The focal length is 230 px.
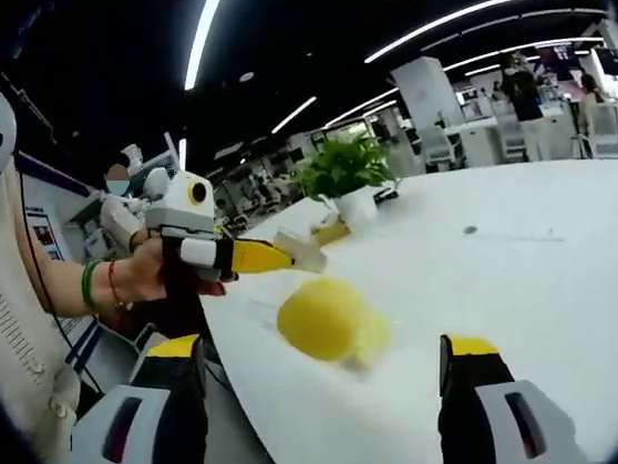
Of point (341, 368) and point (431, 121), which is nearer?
point (341, 368)

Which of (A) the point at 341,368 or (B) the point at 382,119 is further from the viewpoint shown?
(B) the point at 382,119

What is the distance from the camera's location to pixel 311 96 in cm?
476.7

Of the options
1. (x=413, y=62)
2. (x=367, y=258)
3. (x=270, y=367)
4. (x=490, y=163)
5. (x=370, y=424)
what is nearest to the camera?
(x=370, y=424)

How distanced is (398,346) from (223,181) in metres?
5.831

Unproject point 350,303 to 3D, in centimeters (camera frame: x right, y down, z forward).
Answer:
(3.2, 5.7, 17.6)

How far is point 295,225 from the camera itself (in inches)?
51.12

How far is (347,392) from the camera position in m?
0.264

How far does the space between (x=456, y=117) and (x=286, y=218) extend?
4990 mm

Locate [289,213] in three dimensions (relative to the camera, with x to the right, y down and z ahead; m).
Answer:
(-0.144, -0.140, 1.735)

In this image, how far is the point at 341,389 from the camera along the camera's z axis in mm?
274

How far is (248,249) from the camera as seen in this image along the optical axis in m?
0.183

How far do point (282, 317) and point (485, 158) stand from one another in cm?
321.4

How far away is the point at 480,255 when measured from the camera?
1.236 ft

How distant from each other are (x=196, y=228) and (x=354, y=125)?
5693 mm

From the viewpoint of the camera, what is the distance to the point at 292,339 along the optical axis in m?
0.176

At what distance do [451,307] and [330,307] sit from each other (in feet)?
0.859

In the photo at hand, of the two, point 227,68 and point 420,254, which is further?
point 227,68

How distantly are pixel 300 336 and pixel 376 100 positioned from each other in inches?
235.45

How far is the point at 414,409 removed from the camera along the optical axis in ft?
0.638

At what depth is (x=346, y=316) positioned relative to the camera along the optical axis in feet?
0.553

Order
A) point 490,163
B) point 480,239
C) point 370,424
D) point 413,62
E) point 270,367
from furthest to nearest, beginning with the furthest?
point 413,62
point 490,163
point 480,239
point 270,367
point 370,424

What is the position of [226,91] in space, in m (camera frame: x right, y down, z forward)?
(-1.412, -2.359, 3.249)
